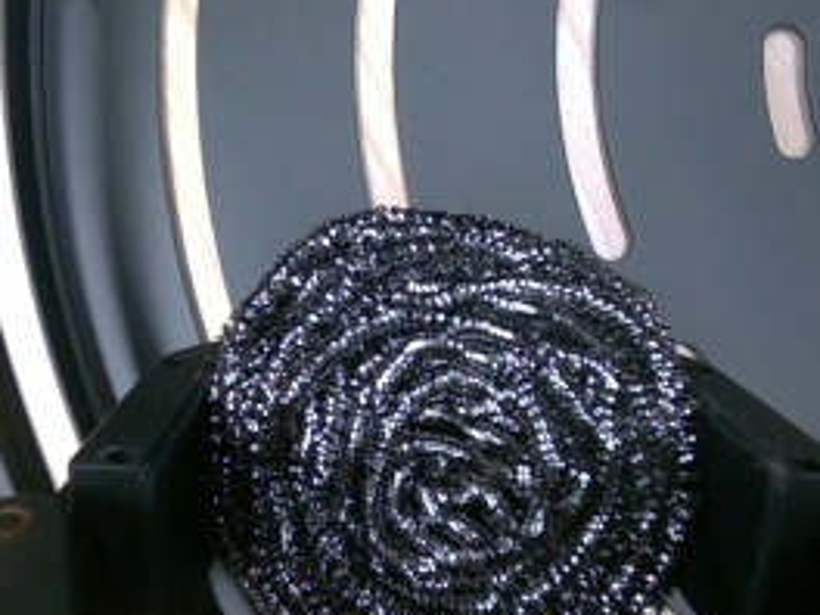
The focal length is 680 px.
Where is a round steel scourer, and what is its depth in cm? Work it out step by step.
Pixel: (455, 439)
Edges: (218, 458), (691, 458)
Apparent size = 691 - 218 = 473 px
Real size ≈ 4.7 cm
Distance = focal length * real size / apparent size = 680 * 4.7 / 473 = 6.8 cm
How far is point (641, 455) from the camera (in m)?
0.063
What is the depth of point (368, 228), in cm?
6.9
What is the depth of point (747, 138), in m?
0.136
